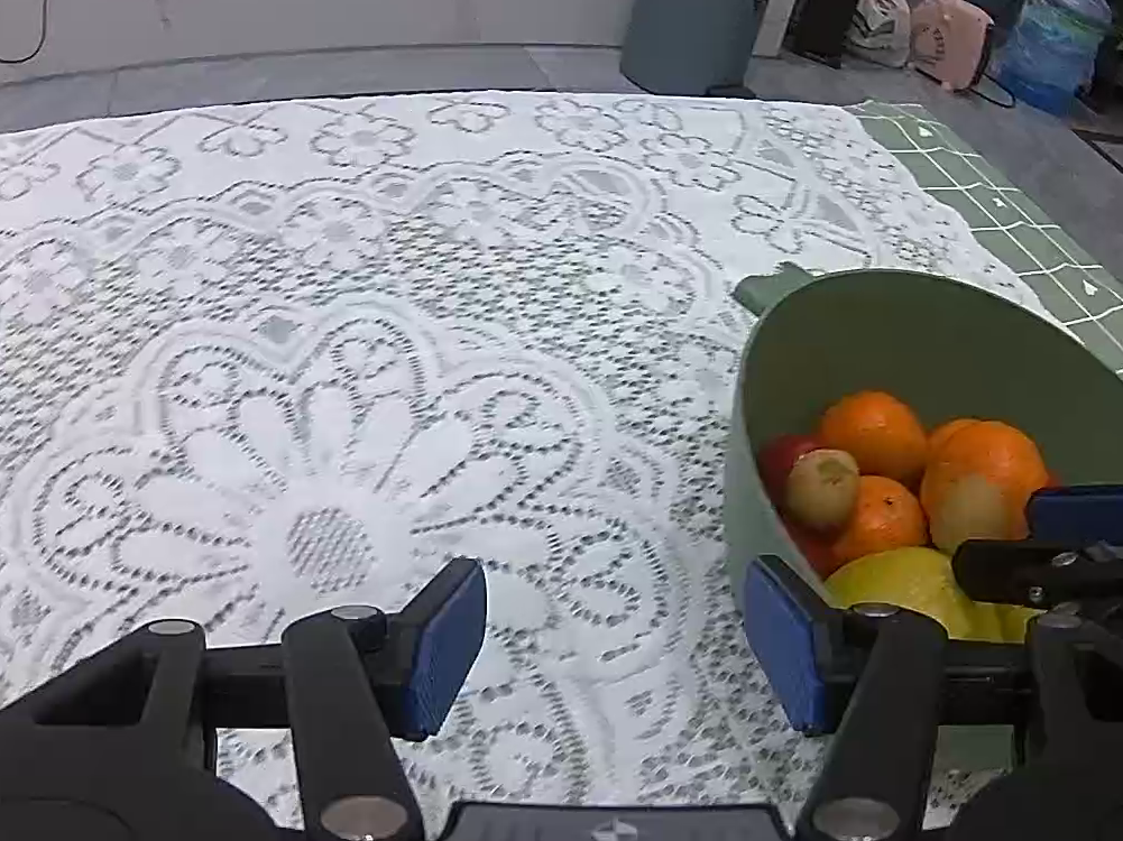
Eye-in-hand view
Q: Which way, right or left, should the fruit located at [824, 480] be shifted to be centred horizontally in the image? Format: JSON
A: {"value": "left"}
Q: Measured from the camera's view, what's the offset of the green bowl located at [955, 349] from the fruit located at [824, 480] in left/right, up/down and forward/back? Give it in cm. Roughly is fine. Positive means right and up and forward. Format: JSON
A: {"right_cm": 7, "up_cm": 5, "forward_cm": 6}
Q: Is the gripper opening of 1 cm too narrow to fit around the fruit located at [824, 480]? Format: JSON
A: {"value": true}
